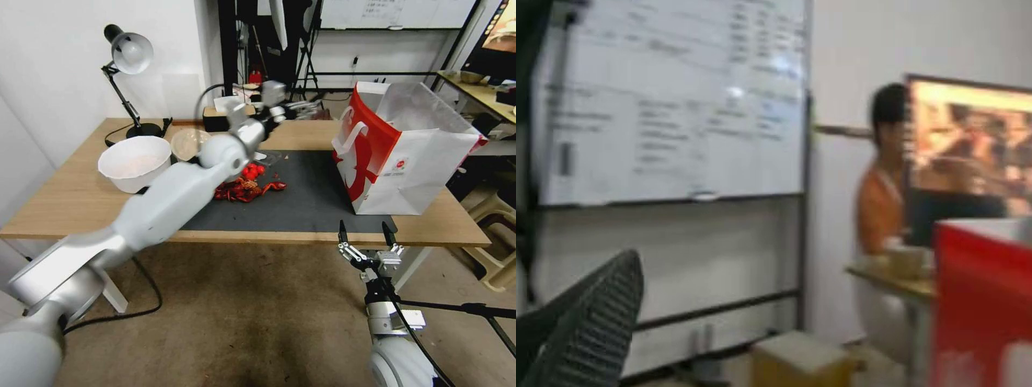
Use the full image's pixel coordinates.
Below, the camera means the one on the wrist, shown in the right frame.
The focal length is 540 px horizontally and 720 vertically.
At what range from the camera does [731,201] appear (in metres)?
2.82

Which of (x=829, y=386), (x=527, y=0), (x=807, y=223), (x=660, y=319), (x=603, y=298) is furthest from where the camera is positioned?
(x=807, y=223)

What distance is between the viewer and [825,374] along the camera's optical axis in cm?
194.2

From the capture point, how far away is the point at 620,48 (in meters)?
2.33

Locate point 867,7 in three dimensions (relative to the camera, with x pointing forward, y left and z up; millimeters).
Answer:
(3463, -615, 909)

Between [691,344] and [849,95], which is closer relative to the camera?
[691,344]

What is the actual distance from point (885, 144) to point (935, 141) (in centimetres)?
83.5

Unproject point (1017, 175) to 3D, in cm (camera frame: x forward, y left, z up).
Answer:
(143.6, -67.9, 3.7)

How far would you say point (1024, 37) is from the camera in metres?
4.87

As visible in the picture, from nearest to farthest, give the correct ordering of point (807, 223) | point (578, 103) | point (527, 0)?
point (527, 0), point (578, 103), point (807, 223)

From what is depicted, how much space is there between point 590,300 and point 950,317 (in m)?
0.32

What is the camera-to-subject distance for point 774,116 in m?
2.92

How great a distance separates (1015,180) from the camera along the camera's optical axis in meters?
1.44

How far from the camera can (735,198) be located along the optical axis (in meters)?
2.81

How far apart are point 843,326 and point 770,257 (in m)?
0.59

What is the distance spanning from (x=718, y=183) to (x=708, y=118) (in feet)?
0.83

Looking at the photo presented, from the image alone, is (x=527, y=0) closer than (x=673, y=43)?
Yes

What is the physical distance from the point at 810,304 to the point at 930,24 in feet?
6.12

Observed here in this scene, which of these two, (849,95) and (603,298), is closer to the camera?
(603,298)

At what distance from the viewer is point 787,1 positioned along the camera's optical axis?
2922mm

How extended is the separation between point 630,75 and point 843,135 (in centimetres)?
137.8

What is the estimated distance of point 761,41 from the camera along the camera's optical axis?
111.21 inches

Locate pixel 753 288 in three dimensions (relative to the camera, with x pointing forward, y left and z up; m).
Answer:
(3.256, 0.118, -0.434)
